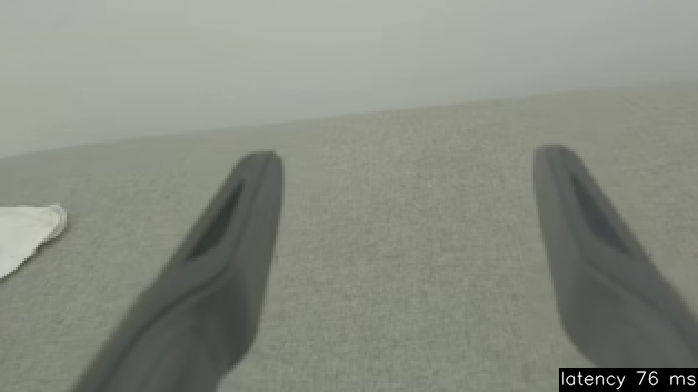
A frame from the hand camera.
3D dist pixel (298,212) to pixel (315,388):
12.5 cm
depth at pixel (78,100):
68.0 cm
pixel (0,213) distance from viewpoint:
40.9 cm
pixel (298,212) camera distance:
36.7 cm
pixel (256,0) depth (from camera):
60.4 cm
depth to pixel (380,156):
40.9 cm
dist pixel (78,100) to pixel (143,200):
32.6 cm
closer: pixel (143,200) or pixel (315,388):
pixel (315,388)
